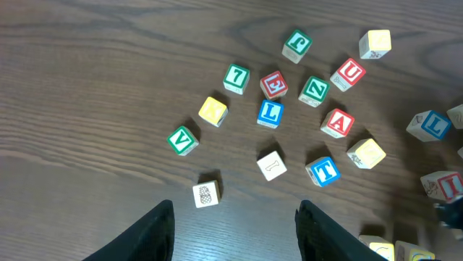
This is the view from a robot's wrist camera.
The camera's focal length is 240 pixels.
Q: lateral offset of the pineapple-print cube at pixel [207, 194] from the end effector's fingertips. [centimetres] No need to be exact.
3 centimetres left

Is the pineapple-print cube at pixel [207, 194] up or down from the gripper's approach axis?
down

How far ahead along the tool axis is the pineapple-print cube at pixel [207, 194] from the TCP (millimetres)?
173 millimetres

